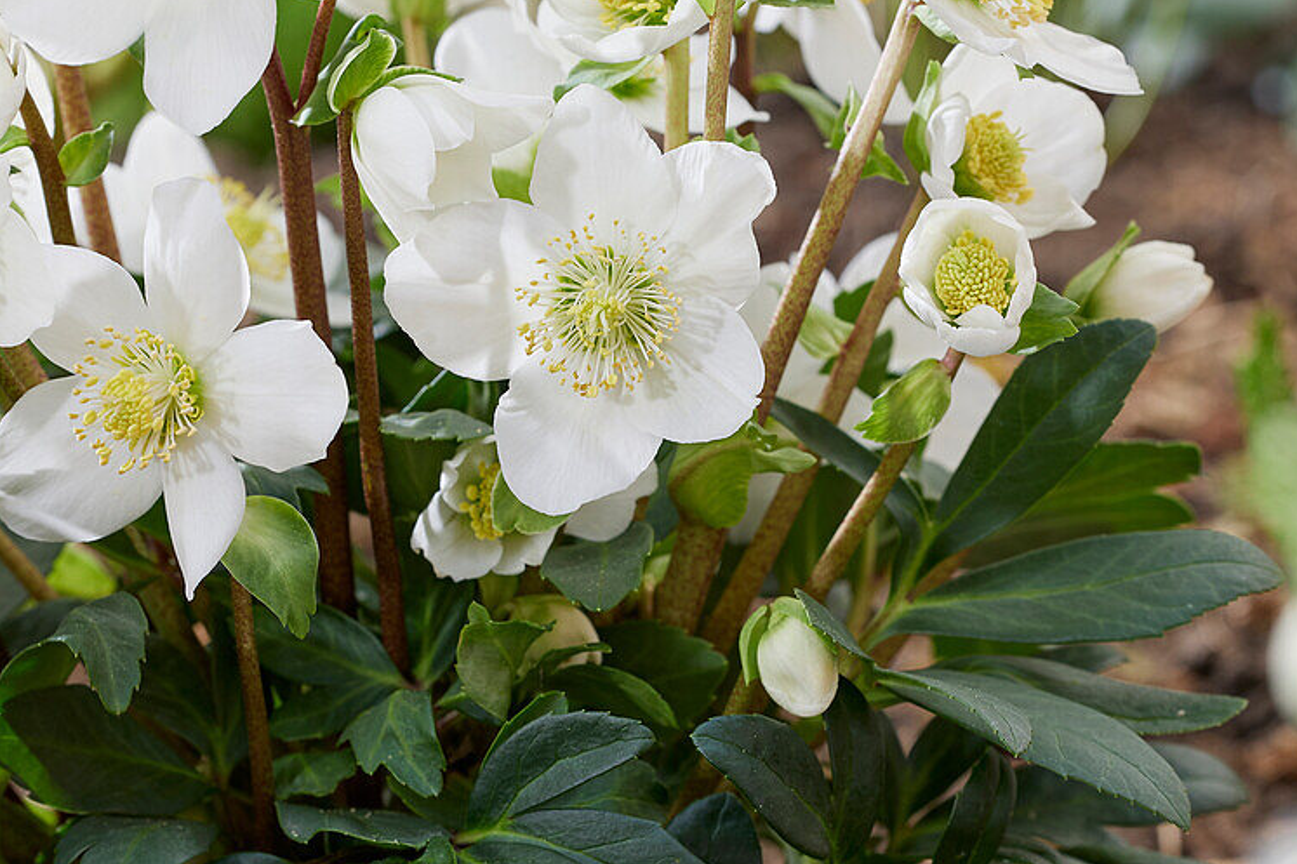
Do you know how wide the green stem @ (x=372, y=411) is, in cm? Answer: I'd say 0.4 centimetres.
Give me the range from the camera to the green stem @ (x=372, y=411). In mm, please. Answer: The green stem @ (x=372, y=411) sits about 447 millimetres away.
